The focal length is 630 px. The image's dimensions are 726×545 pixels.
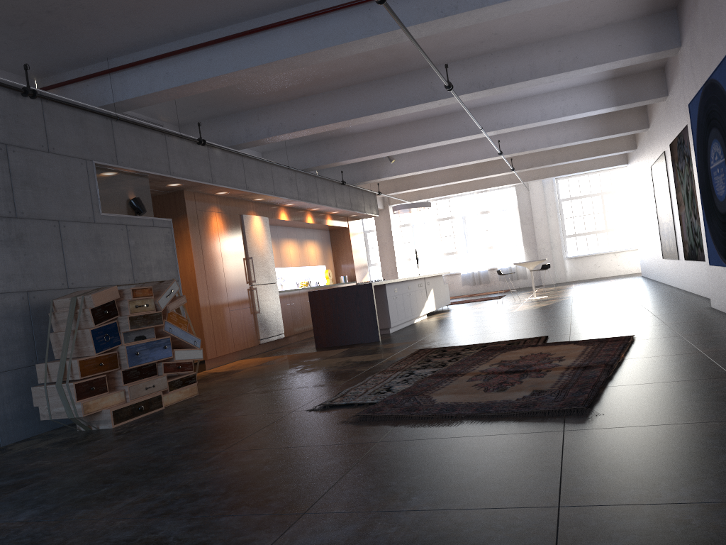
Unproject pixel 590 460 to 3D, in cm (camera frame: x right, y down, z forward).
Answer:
(95, 82, 296)

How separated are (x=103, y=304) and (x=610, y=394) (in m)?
4.51

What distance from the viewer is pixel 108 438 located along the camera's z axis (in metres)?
5.14

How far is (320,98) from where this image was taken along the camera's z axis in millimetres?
9691

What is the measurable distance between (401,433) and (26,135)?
484 cm

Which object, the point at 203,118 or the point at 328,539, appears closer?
the point at 328,539

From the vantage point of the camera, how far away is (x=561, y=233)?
22.7 m

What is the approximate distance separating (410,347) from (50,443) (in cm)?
468

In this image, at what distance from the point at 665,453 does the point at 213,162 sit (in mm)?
7949

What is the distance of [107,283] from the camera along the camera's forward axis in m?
6.91

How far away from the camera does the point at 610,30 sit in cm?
846

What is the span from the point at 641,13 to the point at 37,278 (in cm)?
784

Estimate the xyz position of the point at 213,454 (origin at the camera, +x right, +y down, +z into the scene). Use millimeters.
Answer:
(-1151, 1100, 4108)

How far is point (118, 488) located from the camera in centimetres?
361

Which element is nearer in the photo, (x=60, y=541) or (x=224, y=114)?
(x=60, y=541)

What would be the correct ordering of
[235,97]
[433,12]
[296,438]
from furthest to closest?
1. [235,97]
2. [433,12]
3. [296,438]

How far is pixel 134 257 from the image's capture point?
739 centimetres

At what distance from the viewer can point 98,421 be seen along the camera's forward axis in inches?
222

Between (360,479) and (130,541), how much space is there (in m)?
1.08

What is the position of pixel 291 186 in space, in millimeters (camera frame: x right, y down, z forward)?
(-1856, -1877, 11882)

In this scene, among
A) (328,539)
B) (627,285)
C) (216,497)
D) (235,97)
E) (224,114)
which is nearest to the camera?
(328,539)

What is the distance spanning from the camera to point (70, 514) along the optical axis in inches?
128

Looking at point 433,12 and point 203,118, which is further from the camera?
point 203,118
